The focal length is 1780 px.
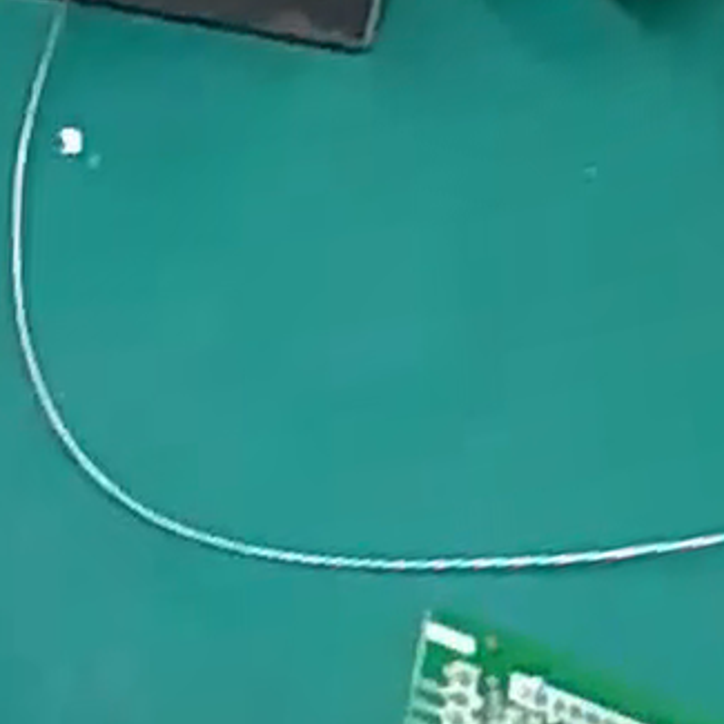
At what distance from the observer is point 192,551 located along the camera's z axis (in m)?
0.327

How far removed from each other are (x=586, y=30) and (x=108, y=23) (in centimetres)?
10.8

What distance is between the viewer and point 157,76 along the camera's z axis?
39.1cm

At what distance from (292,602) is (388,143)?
103 millimetres

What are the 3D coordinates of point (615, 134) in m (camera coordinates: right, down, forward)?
(0.052, -0.047, 0.364)

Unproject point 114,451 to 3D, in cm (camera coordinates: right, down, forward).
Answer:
(-4.6, 1.6, 33.5)

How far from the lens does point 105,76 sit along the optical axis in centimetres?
38.7

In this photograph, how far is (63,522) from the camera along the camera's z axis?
331 millimetres

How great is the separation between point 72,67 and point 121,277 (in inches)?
2.18

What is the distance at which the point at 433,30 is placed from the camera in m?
0.388

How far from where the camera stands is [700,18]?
37.3 centimetres

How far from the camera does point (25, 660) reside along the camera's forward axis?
325 mm

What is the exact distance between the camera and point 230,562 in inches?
12.82

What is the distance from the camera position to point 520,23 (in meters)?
0.382

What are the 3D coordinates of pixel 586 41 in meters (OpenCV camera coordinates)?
(0.048, -0.069, 0.375)
